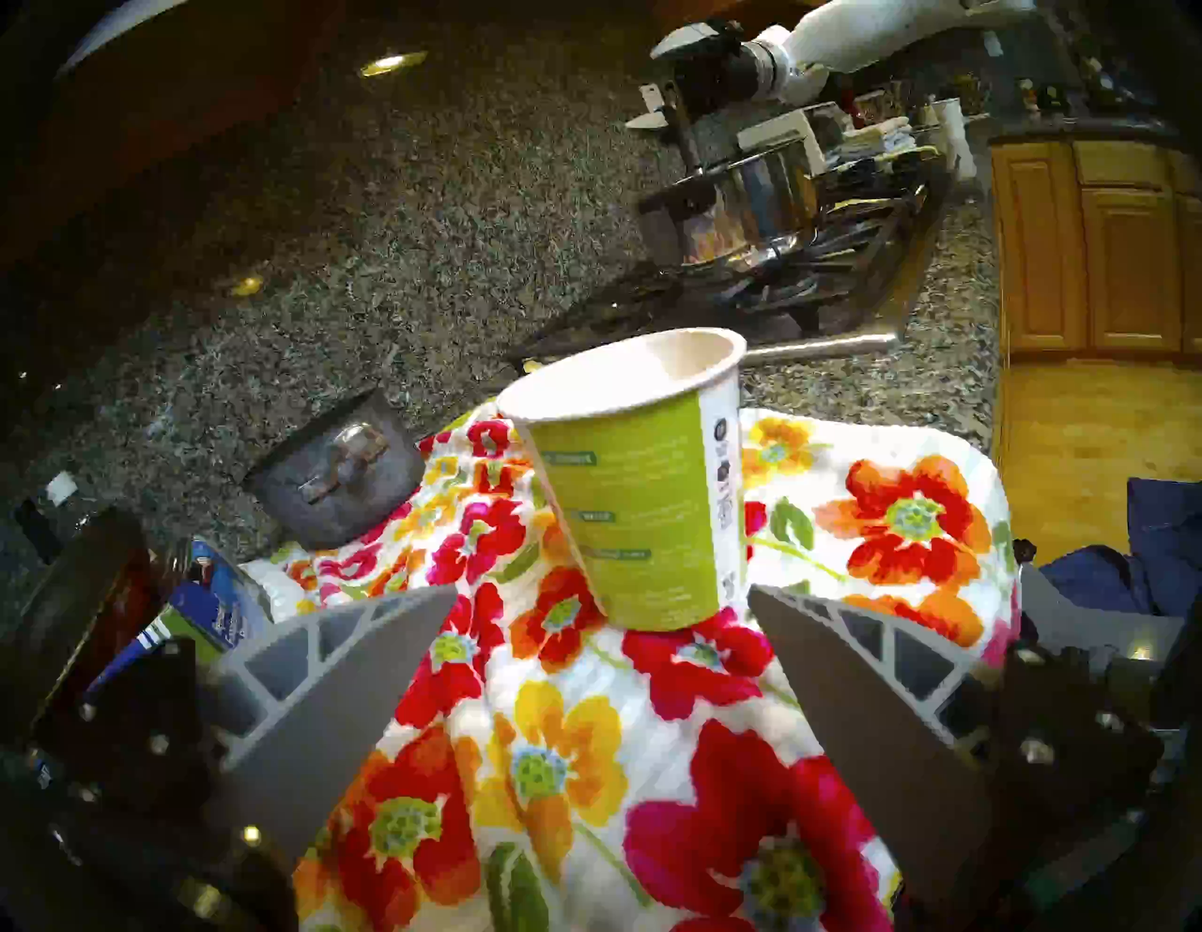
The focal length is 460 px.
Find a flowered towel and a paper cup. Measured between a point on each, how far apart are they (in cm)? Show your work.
Flowered towel: pixel (586, 748), depth: about 15.0 cm
Paper cup: pixel (641, 480), depth: about 13.4 cm
Offset across the image: about 9.4 cm
Depth offset = 15.0 - 13.4 = 1.6 cm
Distance = sqrt(offset across the image^2 + depth offset^2) = sqrt(9.4^2 + 1.6^2) = 9.5 cm
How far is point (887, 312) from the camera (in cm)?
31.4
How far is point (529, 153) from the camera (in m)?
0.724
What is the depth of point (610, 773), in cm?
13.9
